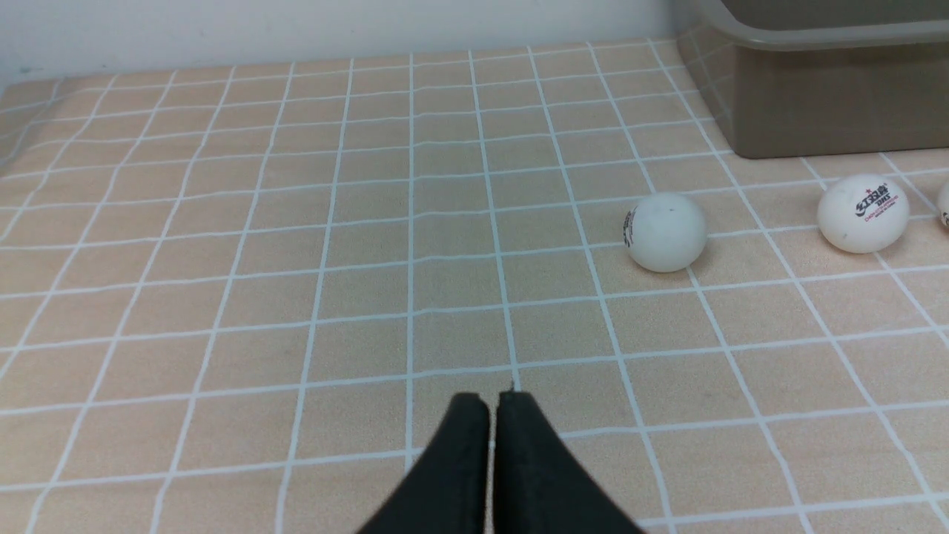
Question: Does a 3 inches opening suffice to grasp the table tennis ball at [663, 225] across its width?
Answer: Yes.

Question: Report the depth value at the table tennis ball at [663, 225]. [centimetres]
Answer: 32.0 centimetres.

